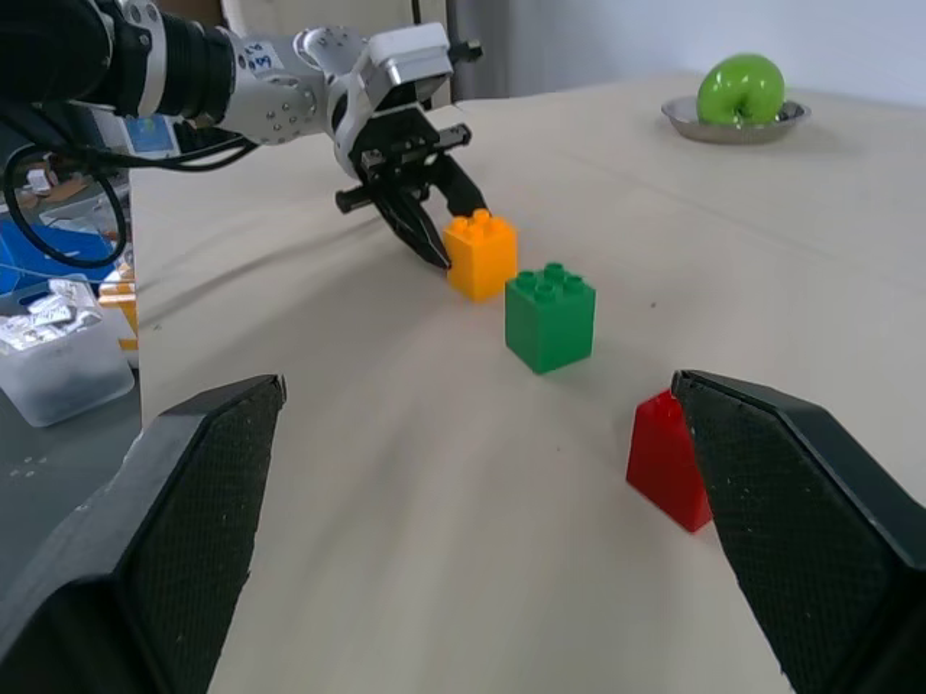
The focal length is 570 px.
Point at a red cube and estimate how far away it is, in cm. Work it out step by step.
Position in the image: (663, 473)
Endpoints: (643, 404), (676, 520)
Span in the image = sqrt((676 - 643)^2 + (520 - 404)^2) = 121 px
Physical span: about 4.2 cm
Distance = focal length * physical span / span in the image = 570 * 4.2 / 121 = 19.8 cm
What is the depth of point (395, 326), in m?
0.318
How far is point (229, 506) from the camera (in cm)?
7.7
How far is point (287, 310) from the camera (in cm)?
34.0
